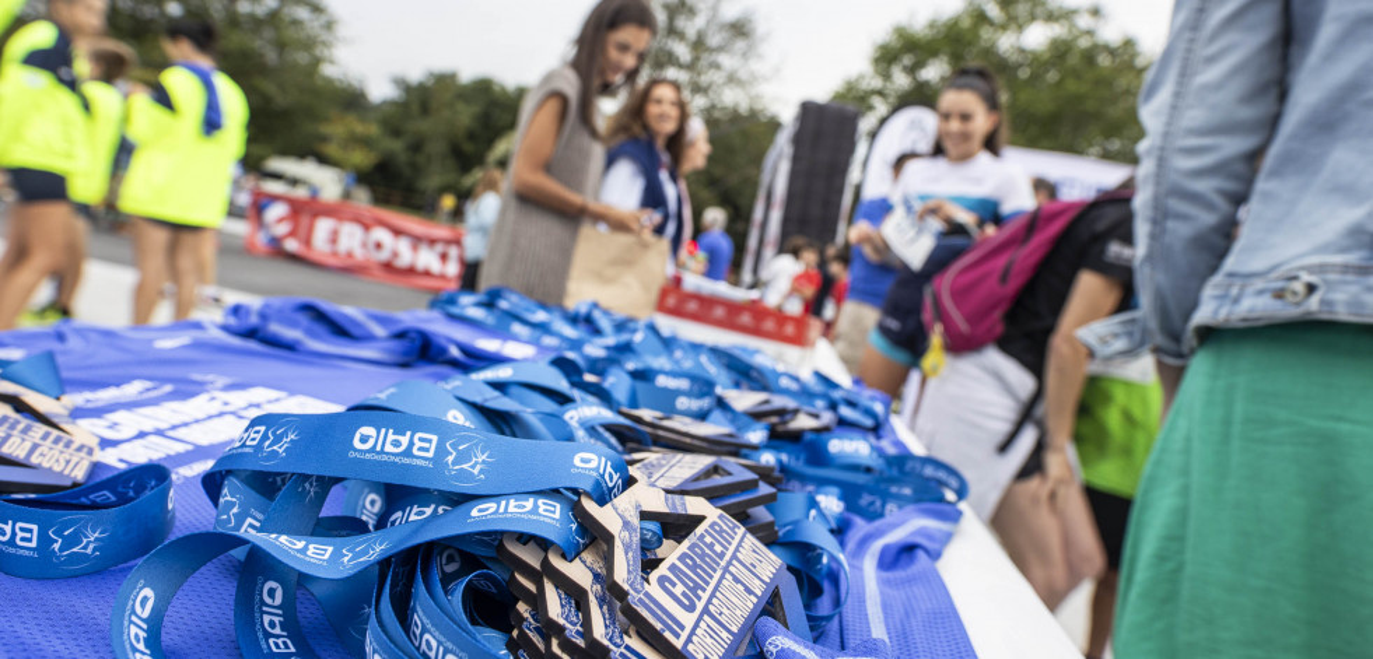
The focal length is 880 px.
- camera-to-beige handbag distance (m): 2.31
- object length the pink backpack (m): 0.58
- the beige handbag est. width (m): 0.25
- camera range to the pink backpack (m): 2.04
